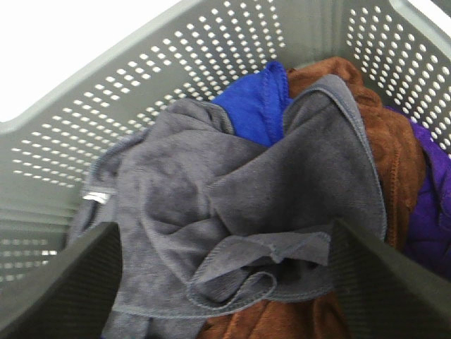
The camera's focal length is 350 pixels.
To line the gripper up with the cloths located at 246,176, it needs to move two centimetres right.
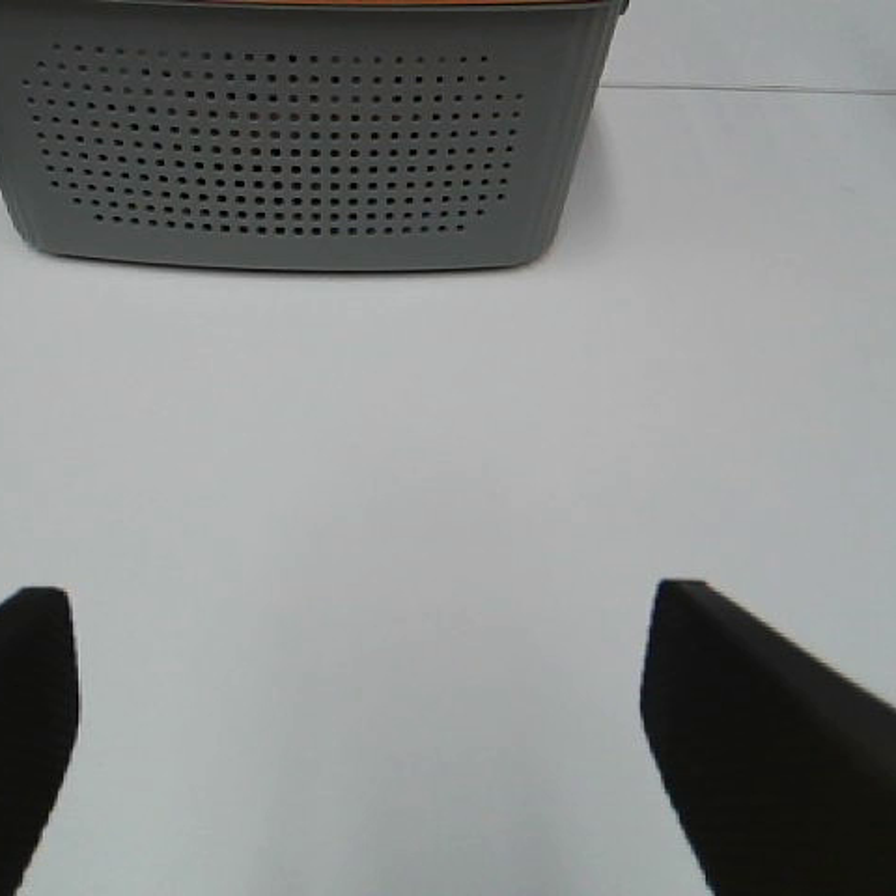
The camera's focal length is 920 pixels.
To line the gripper up with the basket located at 288,168, it needs to move three centimetres left.
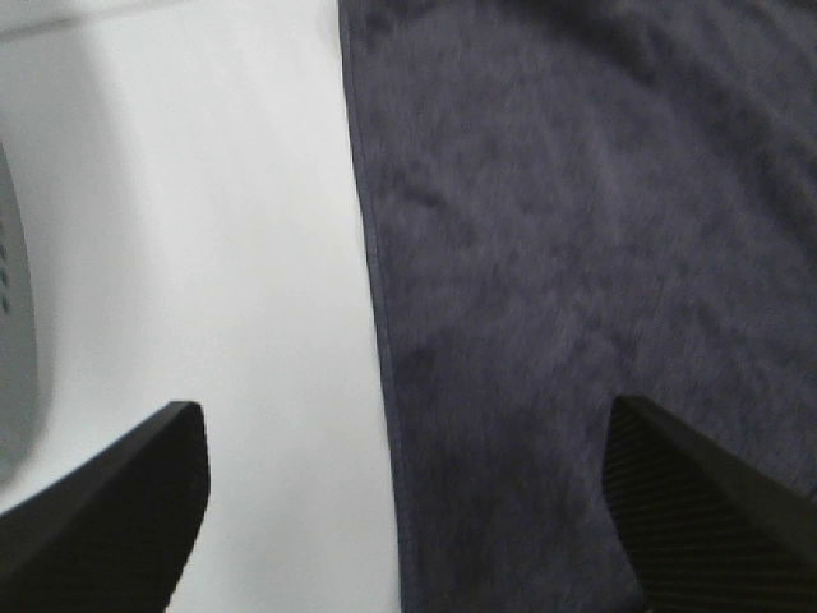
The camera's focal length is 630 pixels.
To line the gripper up with the towel located at 575,256, it needs to move eight centimetres right.
